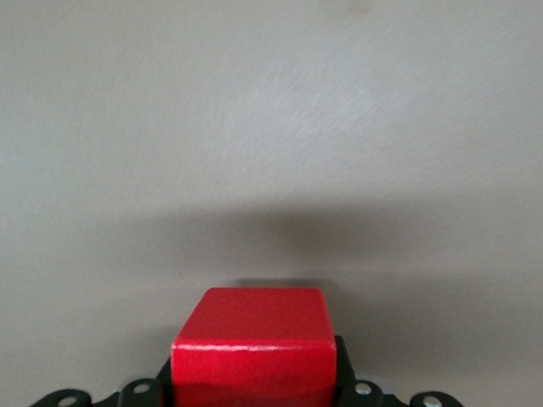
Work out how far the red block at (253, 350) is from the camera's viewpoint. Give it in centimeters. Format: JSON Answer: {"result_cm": 11.1}
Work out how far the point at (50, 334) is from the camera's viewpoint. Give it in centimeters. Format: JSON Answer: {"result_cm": 19.9}
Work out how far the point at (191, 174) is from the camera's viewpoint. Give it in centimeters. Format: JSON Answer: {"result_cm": 18.4}
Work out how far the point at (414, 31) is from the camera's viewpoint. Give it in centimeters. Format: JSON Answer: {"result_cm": 16.9}
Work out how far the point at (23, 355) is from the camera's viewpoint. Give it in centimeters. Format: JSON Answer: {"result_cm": 20.2}
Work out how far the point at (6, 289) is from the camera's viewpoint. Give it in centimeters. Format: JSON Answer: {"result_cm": 19.9}
